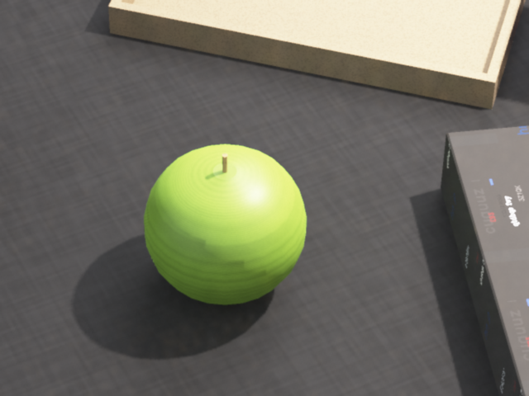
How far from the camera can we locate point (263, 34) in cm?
105.2

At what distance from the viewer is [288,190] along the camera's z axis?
916mm

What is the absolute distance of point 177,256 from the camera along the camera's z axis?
905 mm

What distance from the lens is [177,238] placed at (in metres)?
0.902

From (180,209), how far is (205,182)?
0.016 m

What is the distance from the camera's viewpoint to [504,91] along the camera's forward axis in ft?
3.446

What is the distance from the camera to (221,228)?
89.5 centimetres

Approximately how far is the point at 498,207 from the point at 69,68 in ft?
0.838

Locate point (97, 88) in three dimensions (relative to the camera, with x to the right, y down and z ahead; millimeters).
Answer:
(-87, -57, 1048)

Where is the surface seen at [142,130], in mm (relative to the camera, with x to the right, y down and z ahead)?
(-62, -34, 1026)

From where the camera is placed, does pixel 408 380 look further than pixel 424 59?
No

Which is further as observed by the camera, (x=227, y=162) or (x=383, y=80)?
(x=383, y=80)

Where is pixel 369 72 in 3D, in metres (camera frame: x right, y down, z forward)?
(0.054, -0.066, 1.047)

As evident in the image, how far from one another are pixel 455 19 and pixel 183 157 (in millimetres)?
227

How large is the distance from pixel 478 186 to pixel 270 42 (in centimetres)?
16.2

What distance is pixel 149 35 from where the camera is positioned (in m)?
1.073

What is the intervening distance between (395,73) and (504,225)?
0.145m

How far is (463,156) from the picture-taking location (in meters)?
0.960

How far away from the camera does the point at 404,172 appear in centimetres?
100.7

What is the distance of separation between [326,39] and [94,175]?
15.6cm
